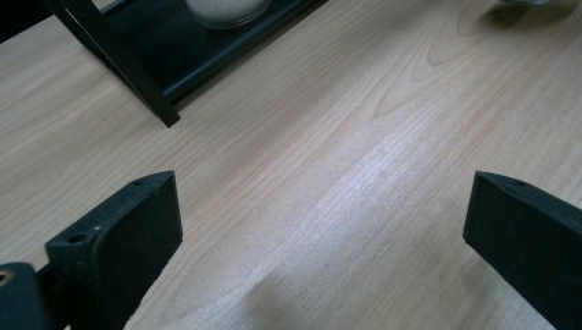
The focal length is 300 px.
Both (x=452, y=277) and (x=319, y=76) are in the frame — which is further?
(x=319, y=76)

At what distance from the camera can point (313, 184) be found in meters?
0.14

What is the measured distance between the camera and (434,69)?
6.22 inches

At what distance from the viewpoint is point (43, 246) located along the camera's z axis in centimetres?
15.3

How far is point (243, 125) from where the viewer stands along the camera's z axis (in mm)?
169

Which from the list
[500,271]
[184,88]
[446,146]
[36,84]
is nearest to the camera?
[500,271]

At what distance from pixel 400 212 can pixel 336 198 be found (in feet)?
0.09

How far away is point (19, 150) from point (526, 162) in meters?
0.30

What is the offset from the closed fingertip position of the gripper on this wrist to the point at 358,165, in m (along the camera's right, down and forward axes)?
(0.021, -0.007, 0.021)

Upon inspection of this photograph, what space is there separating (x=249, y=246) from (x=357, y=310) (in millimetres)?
49

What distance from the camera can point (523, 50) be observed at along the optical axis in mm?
150

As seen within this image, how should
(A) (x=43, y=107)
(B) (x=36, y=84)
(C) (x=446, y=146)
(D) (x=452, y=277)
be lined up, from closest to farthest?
(D) (x=452, y=277) → (C) (x=446, y=146) → (A) (x=43, y=107) → (B) (x=36, y=84)

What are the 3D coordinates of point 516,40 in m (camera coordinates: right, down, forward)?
(0.118, -0.065, 0.155)

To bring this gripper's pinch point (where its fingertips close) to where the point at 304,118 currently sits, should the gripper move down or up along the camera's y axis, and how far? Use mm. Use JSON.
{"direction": "up", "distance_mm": 32}

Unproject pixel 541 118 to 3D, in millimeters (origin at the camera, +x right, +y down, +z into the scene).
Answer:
(106, -20, 125)

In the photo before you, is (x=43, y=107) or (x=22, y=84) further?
(x=22, y=84)

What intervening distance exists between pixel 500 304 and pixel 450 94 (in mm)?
95

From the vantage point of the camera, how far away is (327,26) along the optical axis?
0.21m

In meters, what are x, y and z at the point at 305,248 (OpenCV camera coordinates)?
(0.006, 0.033, 0.118)

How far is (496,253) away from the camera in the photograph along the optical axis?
7.6 centimetres

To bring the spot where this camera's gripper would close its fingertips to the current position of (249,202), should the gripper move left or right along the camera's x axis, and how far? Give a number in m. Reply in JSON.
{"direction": "left", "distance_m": 0.029}

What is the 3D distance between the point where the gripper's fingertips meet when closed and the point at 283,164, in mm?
36

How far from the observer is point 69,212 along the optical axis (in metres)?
0.16

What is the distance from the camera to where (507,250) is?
0.236 feet

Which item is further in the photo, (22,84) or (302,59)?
(22,84)

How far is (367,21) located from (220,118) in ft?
0.39
